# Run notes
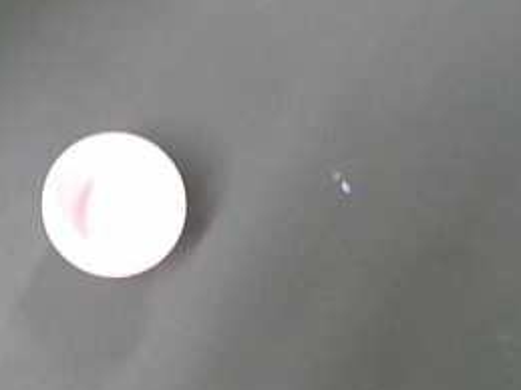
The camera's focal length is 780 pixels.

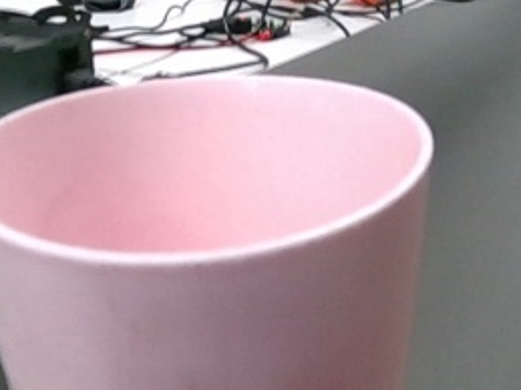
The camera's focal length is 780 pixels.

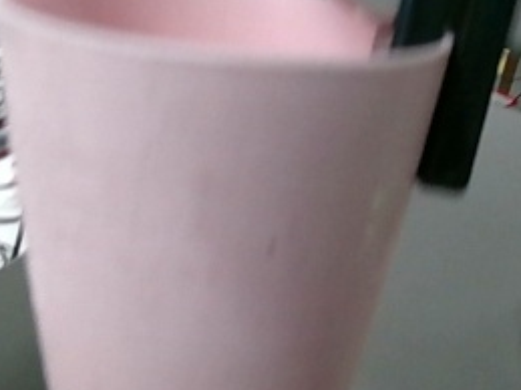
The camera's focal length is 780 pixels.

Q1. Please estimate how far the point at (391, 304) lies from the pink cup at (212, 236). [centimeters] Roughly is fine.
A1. Approximately 69cm.

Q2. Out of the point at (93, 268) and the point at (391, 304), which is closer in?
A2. The point at (93, 268).

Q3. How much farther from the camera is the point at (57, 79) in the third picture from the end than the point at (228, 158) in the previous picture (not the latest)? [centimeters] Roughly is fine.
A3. 36cm.

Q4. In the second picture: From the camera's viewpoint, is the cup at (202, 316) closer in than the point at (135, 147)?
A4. Yes.

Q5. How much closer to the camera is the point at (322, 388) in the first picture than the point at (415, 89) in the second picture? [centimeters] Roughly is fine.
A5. 12cm.

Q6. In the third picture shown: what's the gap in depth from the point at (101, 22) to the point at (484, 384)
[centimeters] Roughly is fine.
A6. Approximately 54cm.

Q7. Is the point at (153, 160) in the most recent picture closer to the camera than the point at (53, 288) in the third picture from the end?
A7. Yes.

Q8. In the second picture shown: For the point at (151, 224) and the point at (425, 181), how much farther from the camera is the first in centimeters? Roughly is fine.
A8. Approximately 4cm.

